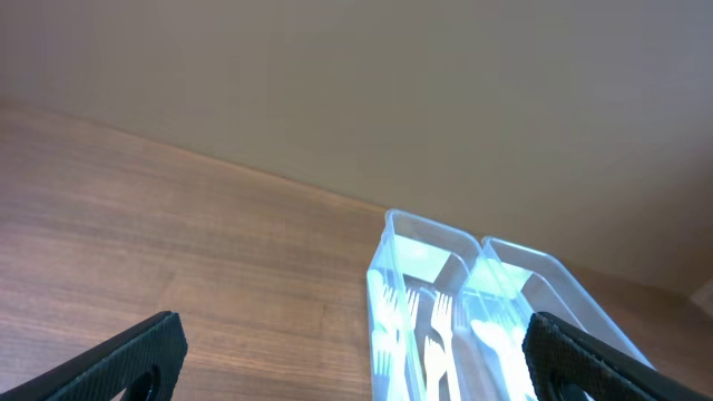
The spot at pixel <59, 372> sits 63 mm from the camera.
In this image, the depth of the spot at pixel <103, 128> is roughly 565 mm.
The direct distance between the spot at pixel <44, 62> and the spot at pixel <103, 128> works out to 113 mm.
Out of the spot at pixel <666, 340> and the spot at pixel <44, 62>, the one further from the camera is the spot at pixel <666, 340>.
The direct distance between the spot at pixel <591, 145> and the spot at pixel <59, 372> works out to 778 mm.
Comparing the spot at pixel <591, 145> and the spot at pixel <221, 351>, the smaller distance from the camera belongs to the spot at pixel <221, 351>.
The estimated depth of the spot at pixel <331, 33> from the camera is 532 mm.
